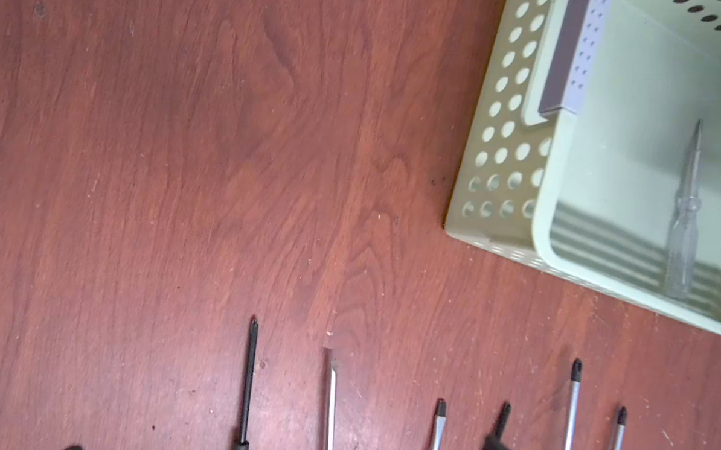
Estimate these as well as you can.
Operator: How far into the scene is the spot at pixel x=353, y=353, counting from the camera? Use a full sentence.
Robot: The distance from the camera to the spot at pixel x=353, y=353 is 0.259 metres.
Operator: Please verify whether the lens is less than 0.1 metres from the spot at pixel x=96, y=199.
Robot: no
